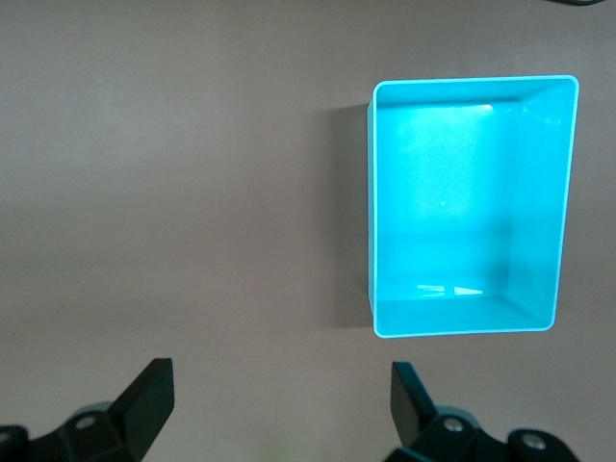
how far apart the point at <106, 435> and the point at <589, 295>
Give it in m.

~0.698 m

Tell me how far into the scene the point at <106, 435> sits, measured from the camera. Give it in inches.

~4.0 in

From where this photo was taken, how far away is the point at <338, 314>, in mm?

~587 mm

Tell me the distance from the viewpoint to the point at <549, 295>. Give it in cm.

~49.2 cm

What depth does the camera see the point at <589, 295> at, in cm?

~58.7 cm

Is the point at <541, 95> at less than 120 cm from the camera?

yes

